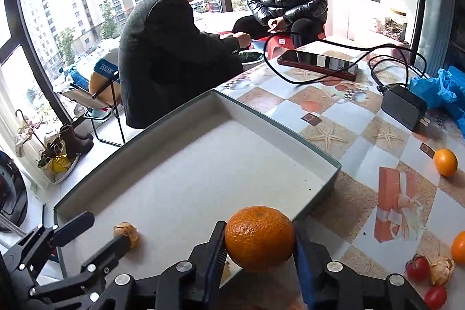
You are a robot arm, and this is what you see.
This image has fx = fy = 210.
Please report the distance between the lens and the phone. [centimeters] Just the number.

35.9

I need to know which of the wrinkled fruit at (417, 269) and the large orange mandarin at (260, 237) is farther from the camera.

wrinkled fruit

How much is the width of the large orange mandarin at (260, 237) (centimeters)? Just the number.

3.4

